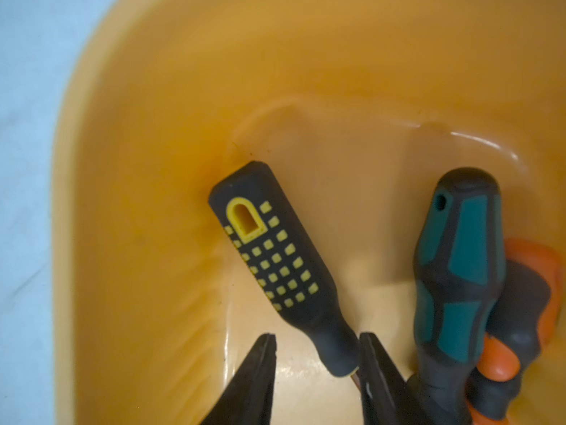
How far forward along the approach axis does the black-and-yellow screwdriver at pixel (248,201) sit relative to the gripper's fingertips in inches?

~0.6 inches

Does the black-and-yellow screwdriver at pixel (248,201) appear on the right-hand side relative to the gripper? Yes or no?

no

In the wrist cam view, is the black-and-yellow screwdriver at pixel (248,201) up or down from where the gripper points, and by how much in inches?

2.0 inches up

